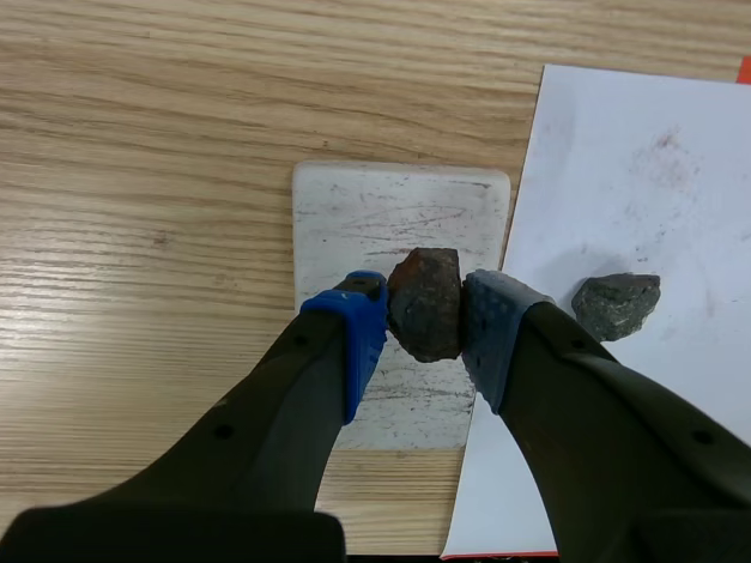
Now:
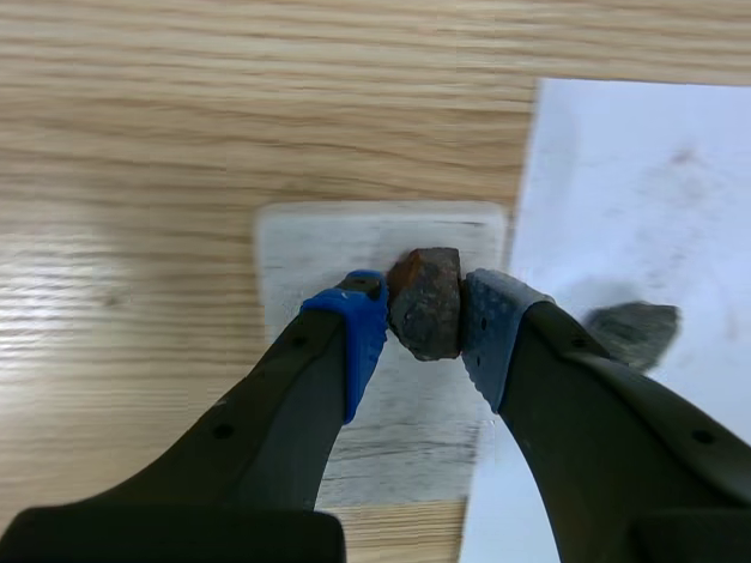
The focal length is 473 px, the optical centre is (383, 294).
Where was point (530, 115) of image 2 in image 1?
[535, 96]
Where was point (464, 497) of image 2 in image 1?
[459, 452]
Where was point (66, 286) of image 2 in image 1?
[122, 224]
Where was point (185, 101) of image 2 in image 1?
[242, 65]
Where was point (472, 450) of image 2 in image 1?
[470, 400]
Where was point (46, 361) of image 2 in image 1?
[98, 292]
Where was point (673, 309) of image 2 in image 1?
[656, 278]
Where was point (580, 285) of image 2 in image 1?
[573, 255]
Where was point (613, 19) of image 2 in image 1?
[609, 17]
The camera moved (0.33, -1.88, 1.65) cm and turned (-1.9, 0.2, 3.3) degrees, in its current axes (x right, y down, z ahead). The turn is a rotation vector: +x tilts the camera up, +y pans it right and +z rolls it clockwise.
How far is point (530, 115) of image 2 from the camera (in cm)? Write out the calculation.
Match in image 1: (535, 96)
Lens distortion: small
Corrected for the turn = (535, 96) rotated by (1.9, -0.2, -3.3) degrees = (523, 69)
Disparity in y = 69 - 115 = -46 px
Pixels from centre = 69 - 294 = -225 px
Depth = (focal length * move down - pixels from centre * move ahead) / disparity = (473 * (-1.88) - (-225) * 1.65) / (-46) = (-889.24 - (-371.25)) / (-46) = -517.99 / (-46) = 11.3 cm
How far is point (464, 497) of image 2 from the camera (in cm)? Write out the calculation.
Match in image 1: (459, 452)
Lens distortion: small
Corrected for the turn = (459, 452) rotated by (1.9, -0.2, -3.3) degrees = (465, 430)
Disparity in y = 430 - 497 = -67 px
Pixels from centre = 430 - 294 = 136 px
Depth = (focal length * move down - pixels from centre * move ahead) / disparity = (473 * (-1.88) - 136 * 1.65) / (-67) = (-889.24 - 224.4) / (-67) = -1113.64 / (-67) = 16.6 cm
